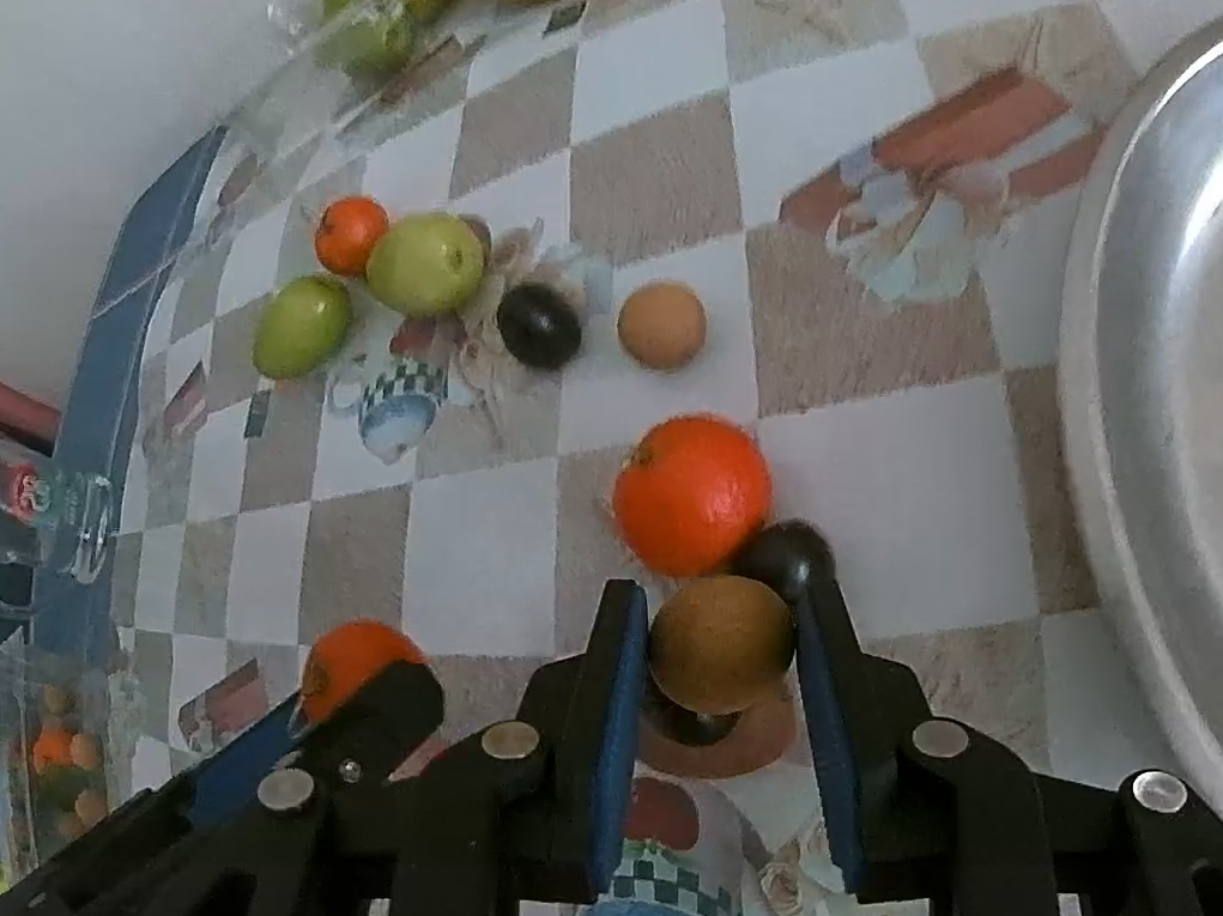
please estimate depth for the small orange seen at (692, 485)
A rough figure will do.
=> 17 centimeters
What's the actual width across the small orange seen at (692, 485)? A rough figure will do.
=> 4 centimeters
